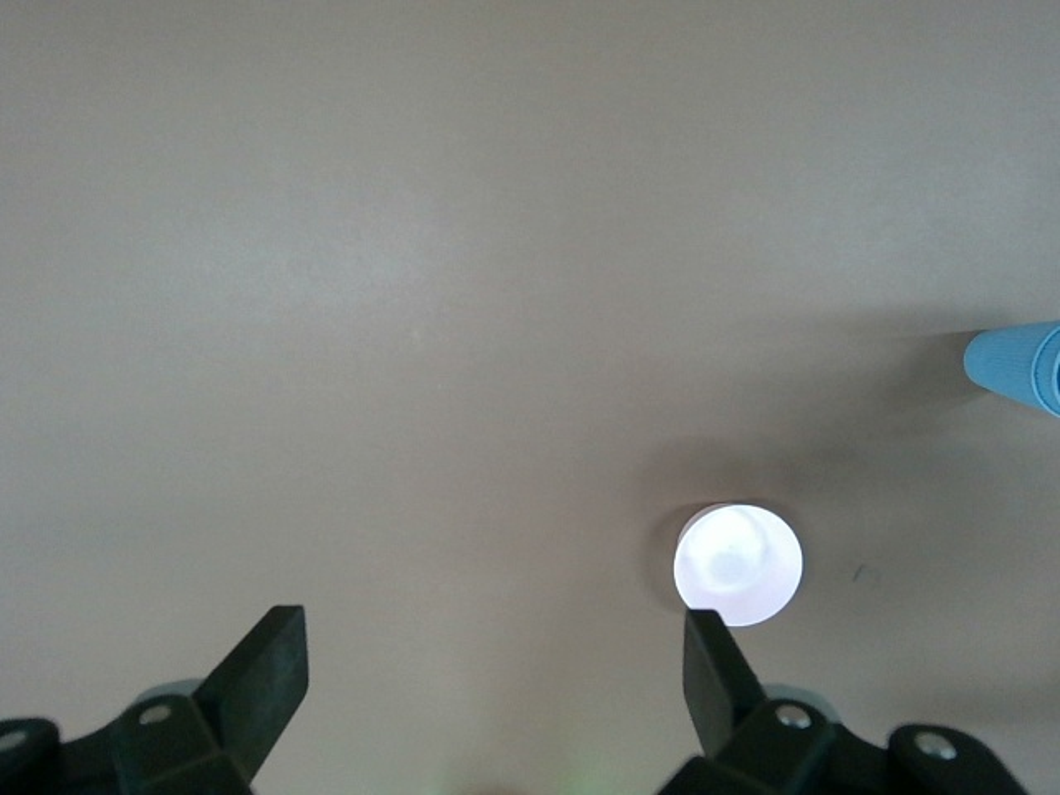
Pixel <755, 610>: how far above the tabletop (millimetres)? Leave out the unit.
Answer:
17
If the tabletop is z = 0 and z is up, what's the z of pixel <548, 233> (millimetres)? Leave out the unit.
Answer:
0
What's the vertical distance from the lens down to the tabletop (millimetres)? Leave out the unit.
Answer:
606
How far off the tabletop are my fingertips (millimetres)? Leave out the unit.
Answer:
454
